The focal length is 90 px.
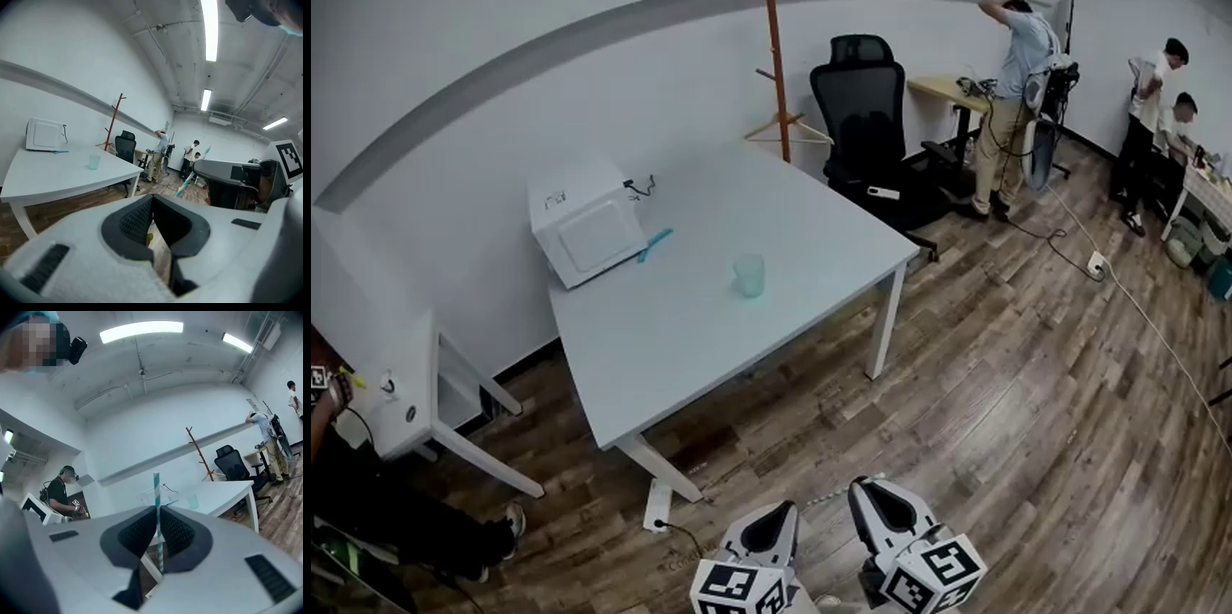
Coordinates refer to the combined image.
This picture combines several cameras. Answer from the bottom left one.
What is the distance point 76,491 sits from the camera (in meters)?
1.619

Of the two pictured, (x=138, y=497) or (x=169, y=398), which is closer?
(x=138, y=497)

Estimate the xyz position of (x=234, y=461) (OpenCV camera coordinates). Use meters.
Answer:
(1.470, -0.024, 1.218)

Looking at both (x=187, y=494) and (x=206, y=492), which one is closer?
(x=206, y=492)

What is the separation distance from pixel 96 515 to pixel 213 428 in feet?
9.604

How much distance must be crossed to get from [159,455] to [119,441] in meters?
0.842

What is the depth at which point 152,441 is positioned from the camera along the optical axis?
1.624 metres

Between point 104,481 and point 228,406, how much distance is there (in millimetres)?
3526

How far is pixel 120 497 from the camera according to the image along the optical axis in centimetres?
161.3

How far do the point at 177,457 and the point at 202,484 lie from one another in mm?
693

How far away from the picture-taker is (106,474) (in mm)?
1592

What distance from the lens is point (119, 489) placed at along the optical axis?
1.644 metres

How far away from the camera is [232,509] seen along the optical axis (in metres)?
1.053

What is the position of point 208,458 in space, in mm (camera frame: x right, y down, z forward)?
(1142, -89, 1590)

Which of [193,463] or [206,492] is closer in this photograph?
[206,492]

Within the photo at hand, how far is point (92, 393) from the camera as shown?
151.1 cm

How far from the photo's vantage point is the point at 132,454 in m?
1.612
